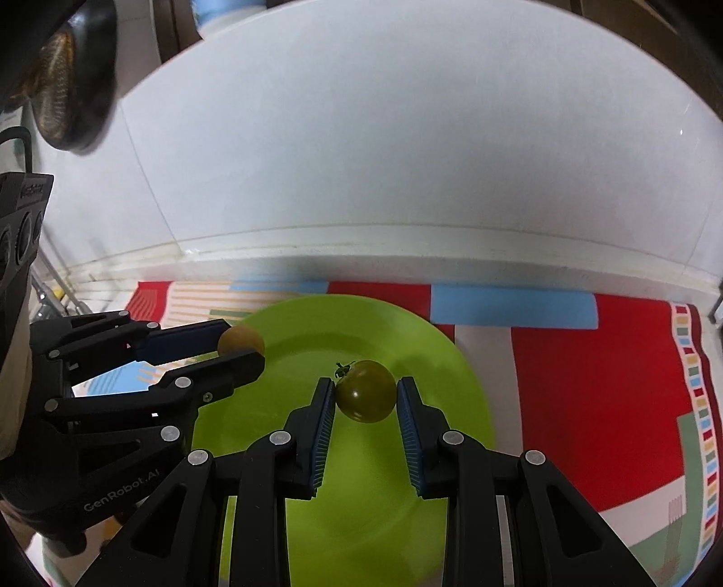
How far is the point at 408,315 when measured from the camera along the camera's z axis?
0.649 feet

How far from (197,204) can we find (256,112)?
4.52 inches

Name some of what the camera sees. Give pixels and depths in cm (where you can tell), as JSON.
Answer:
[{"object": "dark green tomato", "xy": [366, 398], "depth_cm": 11.2}, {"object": "mat", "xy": [588, 384], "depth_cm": 15.3}, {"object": "plate", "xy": [407, 334], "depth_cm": 18.9}, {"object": "white wall", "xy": [407, 158], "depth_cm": 16.8}, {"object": "dark pan", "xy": [72, 81]}, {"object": "tan fruit", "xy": [240, 341], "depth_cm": 14.3}]

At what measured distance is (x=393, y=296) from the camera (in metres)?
0.22

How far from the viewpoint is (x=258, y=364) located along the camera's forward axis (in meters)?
0.13

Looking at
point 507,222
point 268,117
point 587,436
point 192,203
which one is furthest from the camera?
point 192,203

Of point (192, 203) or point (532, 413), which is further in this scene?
point (192, 203)

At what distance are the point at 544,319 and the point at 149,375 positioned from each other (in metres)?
0.36

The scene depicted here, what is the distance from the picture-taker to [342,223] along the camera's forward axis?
0.22 metres

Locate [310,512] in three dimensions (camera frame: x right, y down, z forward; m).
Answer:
(-0.031, 0.116, 0.127)

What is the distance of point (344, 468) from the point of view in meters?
0.14

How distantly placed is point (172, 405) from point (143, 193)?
267mm

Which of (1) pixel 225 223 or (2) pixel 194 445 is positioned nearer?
(2) pixel 194 445

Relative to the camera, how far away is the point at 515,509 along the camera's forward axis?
0.05 m

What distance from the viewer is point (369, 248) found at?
21.9cm

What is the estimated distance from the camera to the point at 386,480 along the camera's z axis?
5.37 inches

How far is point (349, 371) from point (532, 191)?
178 mm

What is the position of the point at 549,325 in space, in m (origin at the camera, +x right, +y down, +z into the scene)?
(0.149, 0.012, 0.190)
